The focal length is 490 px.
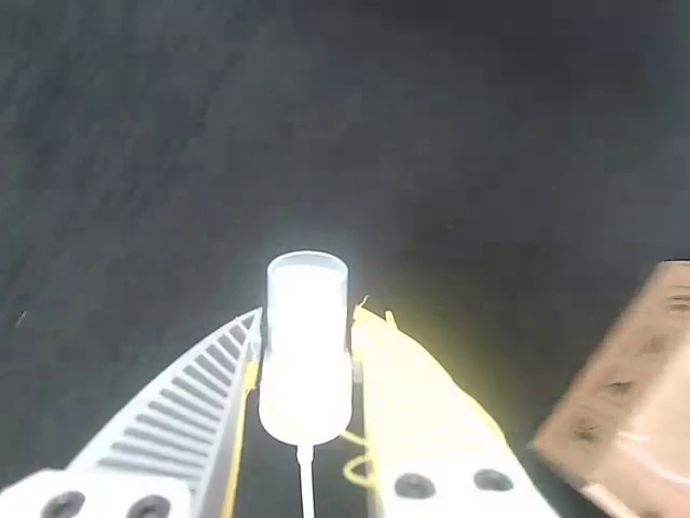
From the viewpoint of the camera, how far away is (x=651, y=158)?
0.30 metres

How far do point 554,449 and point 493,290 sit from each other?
0.11 metres

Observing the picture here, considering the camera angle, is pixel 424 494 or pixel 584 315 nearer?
pixel 424 494

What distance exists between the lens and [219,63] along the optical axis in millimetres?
253

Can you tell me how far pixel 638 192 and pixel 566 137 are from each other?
0.06 metres

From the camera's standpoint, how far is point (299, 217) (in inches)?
10.46

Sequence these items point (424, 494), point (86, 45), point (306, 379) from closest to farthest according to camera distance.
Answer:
point (424, 494) < point (306, 379) < point (86, 45)

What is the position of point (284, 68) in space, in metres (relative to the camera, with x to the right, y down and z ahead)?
(-0.025, -0.097, 0.259)

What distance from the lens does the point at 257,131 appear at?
25.8 centimetres

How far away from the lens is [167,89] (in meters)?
0.25

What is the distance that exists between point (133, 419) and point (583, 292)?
0.947 ft

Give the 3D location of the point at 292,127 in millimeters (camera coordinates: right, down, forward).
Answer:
(-21, -66, 262)

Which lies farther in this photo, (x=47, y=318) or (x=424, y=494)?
(x=47, y=318)

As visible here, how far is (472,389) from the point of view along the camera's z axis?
0.960 ft

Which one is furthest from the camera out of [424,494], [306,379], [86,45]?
[86,45]

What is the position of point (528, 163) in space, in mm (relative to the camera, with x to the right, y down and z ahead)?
(116, -52, 290)

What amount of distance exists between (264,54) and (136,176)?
9.1cm

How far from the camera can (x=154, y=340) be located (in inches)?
10.04

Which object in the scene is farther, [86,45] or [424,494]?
[86,45]

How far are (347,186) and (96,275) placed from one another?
0.452ft

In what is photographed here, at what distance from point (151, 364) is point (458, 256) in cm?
17.9

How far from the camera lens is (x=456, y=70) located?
27.7 centimetres

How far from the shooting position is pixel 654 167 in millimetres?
306
